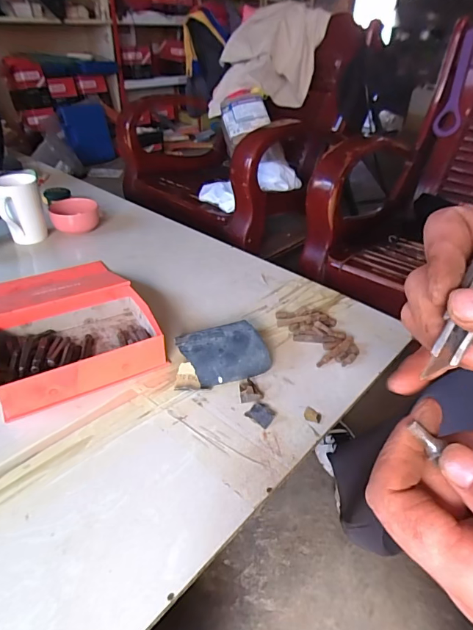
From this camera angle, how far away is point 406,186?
4.829 feet

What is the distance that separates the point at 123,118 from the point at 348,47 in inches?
36.06

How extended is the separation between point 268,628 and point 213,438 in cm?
46.6

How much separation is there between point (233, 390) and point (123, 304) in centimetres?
24.3

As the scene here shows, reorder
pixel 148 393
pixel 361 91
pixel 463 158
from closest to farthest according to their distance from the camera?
pixel 148 393 → pixel 463 158 → pixel 361 91

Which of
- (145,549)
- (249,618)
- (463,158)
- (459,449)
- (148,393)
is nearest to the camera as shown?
(459,449)

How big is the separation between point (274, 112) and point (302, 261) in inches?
33.39

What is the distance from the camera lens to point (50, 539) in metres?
0.379

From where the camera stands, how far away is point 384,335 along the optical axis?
25.54 inches

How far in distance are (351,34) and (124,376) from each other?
1.688 m

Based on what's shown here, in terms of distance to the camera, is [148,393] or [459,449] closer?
[459,449]

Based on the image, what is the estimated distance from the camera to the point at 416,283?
18.5 centimetres

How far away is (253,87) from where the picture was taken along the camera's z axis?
62.74 inches

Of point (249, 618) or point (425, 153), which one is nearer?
point (249, 618)

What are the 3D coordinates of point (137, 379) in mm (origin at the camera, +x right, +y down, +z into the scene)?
(-132, 87, 547)

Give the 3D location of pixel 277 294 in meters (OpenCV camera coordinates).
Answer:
(0.074, -0.036, 0.729)

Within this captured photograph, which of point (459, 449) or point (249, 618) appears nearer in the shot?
point (459, 449)

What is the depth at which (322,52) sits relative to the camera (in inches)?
63.90

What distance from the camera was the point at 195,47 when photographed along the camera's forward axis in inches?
81.99

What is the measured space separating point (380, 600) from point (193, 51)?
2330mm

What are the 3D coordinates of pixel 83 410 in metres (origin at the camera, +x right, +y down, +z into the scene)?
(-0.188, 0.117, 0.503)

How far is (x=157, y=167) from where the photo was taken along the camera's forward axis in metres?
1.721

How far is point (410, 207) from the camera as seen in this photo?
1.497 metres
